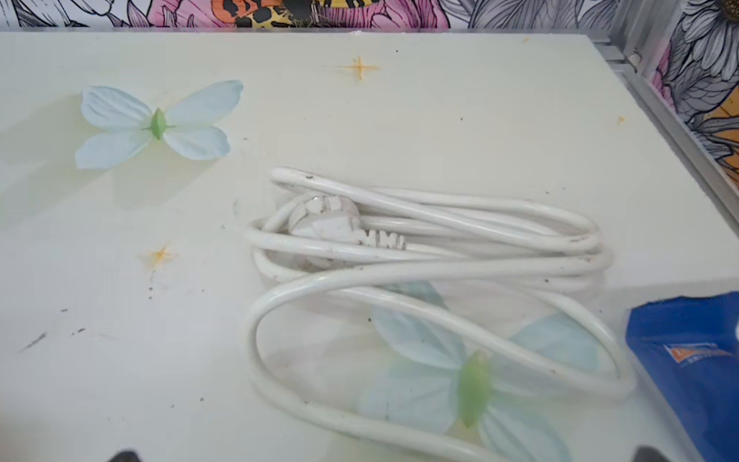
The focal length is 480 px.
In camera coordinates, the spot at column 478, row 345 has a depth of 8.6 inches.
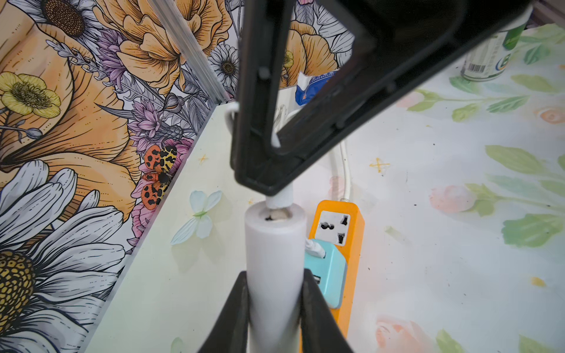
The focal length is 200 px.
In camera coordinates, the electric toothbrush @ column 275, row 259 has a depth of 2.8 inches.
